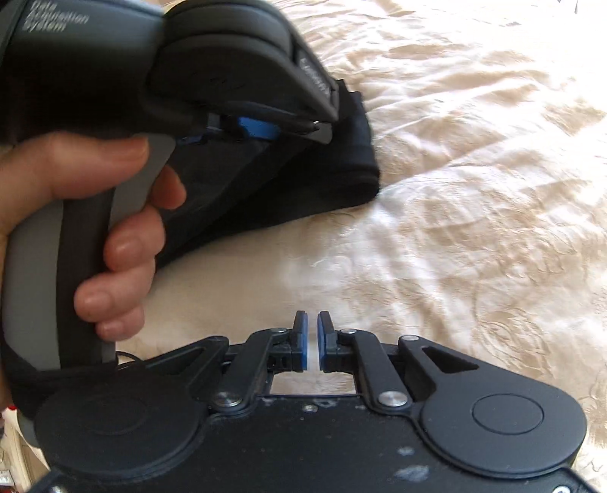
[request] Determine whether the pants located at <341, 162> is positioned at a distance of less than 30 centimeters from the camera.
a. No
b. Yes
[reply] b.
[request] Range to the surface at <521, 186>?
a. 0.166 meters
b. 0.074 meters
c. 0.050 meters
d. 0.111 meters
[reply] a.
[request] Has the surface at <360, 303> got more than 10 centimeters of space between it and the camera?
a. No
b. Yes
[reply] b.
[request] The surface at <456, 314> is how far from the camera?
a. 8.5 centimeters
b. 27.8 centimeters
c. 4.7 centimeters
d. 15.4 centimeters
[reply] d.
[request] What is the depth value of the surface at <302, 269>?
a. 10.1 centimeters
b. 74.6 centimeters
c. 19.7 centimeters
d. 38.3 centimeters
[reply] c.
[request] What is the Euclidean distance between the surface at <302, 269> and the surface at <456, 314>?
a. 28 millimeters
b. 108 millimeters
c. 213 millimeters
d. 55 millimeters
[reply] b.
